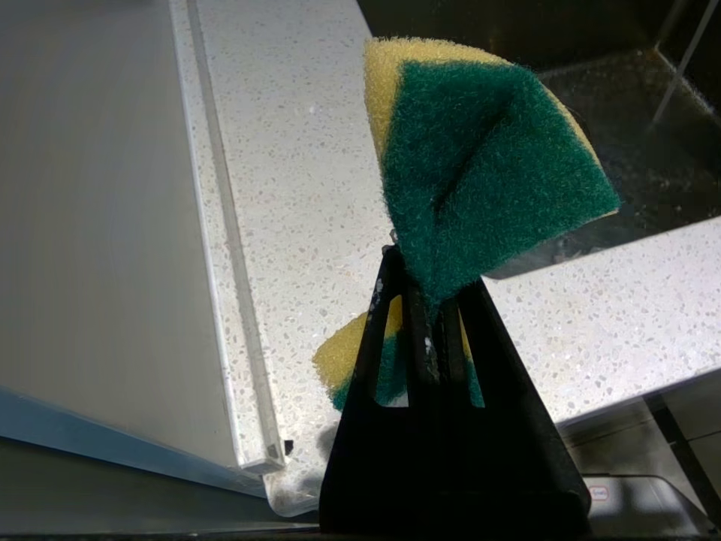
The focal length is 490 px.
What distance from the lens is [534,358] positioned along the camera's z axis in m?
0.303

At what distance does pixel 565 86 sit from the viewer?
2.366 feet

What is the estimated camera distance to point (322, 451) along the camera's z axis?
0.287 m

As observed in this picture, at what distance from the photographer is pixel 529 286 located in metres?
0.328

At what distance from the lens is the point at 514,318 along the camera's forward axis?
12.47 inches

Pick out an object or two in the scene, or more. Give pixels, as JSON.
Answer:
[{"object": "green-and-yellow sponge", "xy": [487, 158]}]

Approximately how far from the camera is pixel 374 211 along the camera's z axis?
369 mm

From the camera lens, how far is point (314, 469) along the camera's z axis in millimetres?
284

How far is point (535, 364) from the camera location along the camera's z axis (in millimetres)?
300
